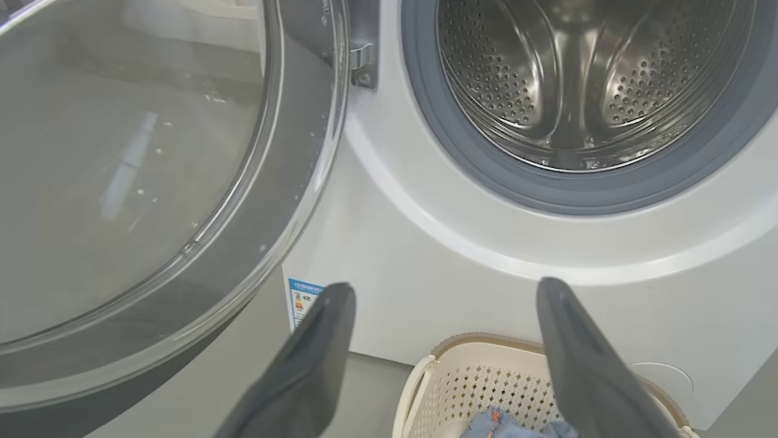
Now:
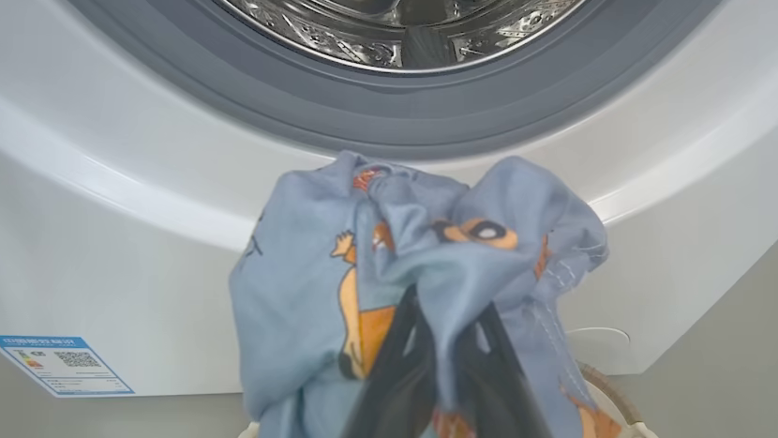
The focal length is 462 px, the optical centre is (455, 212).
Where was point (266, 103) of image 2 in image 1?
[489, 170]
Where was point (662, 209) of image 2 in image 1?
[713, 275]
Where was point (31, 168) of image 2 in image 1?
[375, 183]
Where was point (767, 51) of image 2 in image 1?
[775, 178]
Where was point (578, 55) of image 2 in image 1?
[657, 168]
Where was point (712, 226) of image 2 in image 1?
[754, 297]
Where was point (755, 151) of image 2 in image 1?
[776, 242]
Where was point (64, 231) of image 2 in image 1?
[371, 219]
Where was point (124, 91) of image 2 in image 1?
[427, 155]
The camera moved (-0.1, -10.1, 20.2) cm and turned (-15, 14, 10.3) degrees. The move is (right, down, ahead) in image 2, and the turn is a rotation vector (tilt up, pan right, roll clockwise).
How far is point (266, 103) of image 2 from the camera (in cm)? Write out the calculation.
In image 1: (489, 170)
Lens distortion: small
With the camera's turn undone = (489, 170) rotated by (15, -14, -10.3) degrees = (353, 45)
Shift in x = 353 - 266 = 87 px
Pixels from centre = 353 - 455 = -102 px
Depth = (focal length * move right - pixels from centre * move ahead) / shift = (462 * (-0.1) - (-102) * 20.2) / 87 = (-46.2 - (-2060.4)) / 87 = 2014.2 / 87 = 23.2 cm
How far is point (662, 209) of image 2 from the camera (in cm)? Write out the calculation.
In image 1: (713, 275)
Lens distortion: small
With the camera's turn undone = (713, 275) rotated by (15, -14, -10.3) degrees = (578, 120)
Shift in y = 120 - 209 = -89 px
Pixels from centre = 120 - 212 = -92 px
Depth = (focal length * move down - pixels from centre * move ahead) / shift = (462 * (-10.1) - (-92) * 20.2) / (-89) = (-4666.2 - (-1858.4)) / (-89) = -2807.8 / (-89) = 31.5 cm
